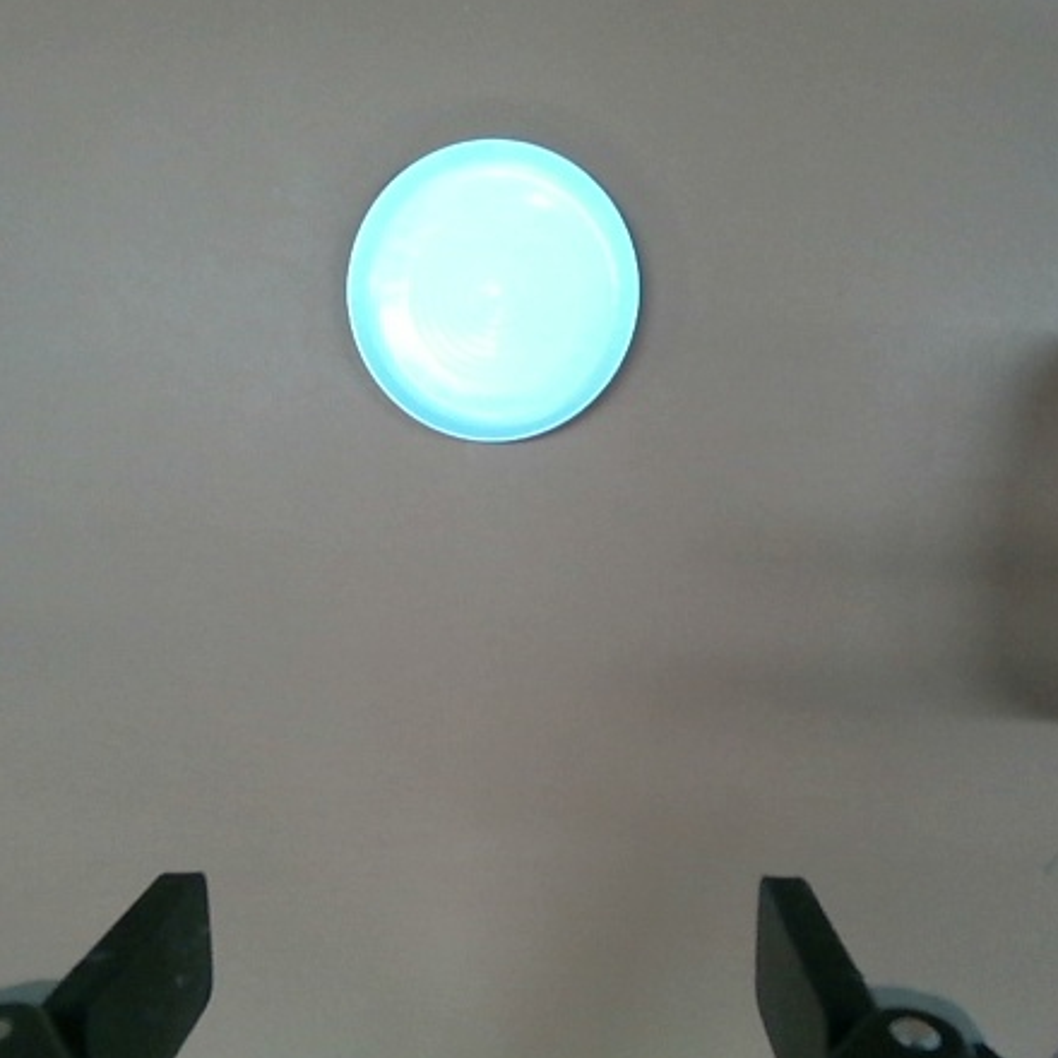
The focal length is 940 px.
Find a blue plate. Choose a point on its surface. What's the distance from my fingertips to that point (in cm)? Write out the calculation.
Where the fingertips would meet: at (482, 927), depth: about 16.4 cm
Blue plate: at (494, 275), depth: about 59.6 cm
Forward = object depth - fingertip depth = 59.6 - 16.4 = 43.2 cm
Right of the fingertips: about -2.0 cm
Down from the fingertips: about -25.5 cm
Total distance = sqrt(forward^2 + right^2 + down^2) = sqrt(43.2^2 + (-2.0)^2 + (-25.5)^2) = 50.2 cm
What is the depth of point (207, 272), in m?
0.613
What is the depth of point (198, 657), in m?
0.657
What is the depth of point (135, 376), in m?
0.626
